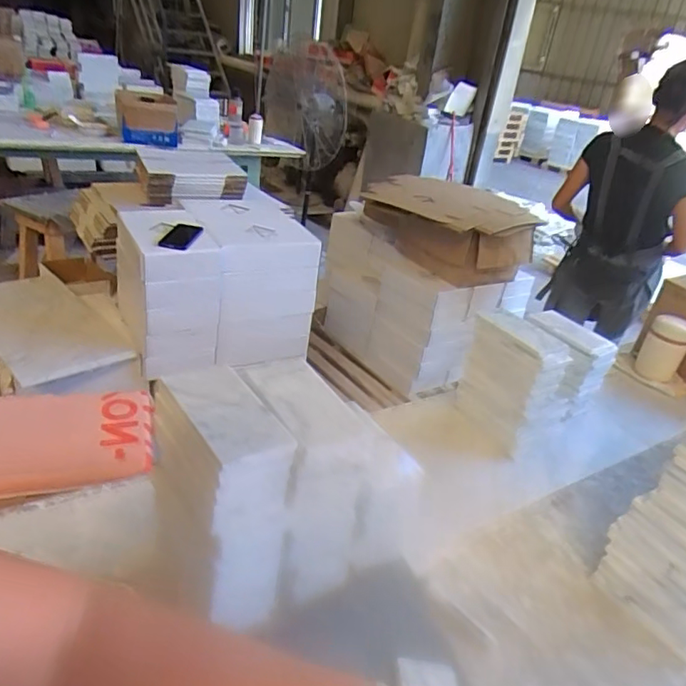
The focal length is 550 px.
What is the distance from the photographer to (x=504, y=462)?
3.325ft

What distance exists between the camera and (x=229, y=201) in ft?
6.151

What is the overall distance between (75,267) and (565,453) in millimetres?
1901

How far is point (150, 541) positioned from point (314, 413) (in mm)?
333

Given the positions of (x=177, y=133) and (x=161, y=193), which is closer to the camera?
(x=161, y=193)

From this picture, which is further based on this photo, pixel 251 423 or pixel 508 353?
pixel 508 353

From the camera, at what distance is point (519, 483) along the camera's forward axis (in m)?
0.997

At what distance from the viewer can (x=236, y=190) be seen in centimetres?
188.7

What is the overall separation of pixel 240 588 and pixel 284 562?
52 millimetres

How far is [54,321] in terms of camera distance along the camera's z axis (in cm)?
169.8

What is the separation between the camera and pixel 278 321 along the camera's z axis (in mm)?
1840

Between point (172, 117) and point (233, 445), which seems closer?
point (233, 445)

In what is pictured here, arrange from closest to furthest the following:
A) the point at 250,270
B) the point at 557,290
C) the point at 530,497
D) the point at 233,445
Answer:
the point at 233,445 < the point at 530,497 < the point at 250,270 < the point at 557,290

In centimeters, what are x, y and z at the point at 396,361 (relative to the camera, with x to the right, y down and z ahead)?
(25.0, 8.4, 257.0)

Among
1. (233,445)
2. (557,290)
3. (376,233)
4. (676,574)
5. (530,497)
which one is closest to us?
(233,445)

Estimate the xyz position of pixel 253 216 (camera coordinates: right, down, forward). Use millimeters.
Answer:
(-296, -418, 1830)

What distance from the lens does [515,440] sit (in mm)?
991

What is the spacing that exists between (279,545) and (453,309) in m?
1.825

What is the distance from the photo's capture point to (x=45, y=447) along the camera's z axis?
1.087 meters

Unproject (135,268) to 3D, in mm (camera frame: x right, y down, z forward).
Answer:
(-631, -226, 1679)

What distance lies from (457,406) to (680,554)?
48.5 cm

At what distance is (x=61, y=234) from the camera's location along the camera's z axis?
7.047ft

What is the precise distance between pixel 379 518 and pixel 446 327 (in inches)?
67.00
